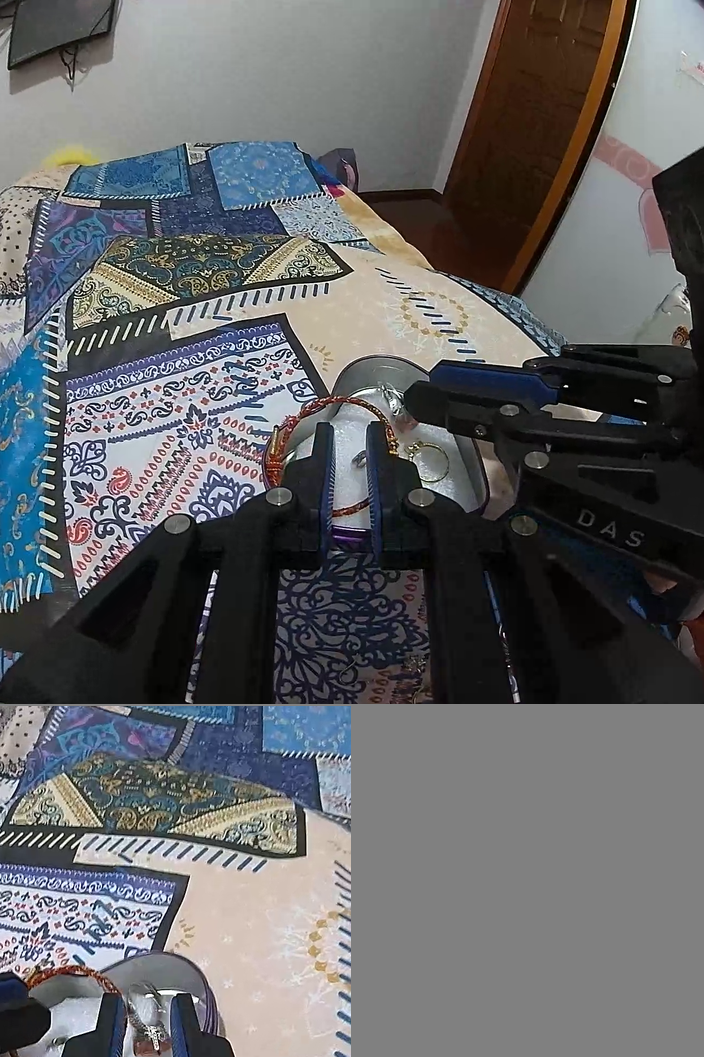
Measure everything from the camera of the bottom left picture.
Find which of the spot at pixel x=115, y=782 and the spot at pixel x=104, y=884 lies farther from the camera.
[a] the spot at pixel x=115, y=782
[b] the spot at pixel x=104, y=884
a
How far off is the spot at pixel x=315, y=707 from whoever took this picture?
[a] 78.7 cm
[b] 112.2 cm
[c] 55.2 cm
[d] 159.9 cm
c
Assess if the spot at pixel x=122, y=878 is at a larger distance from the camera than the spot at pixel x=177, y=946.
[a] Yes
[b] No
a
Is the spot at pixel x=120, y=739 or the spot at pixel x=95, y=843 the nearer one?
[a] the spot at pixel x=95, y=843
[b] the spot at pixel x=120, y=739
a
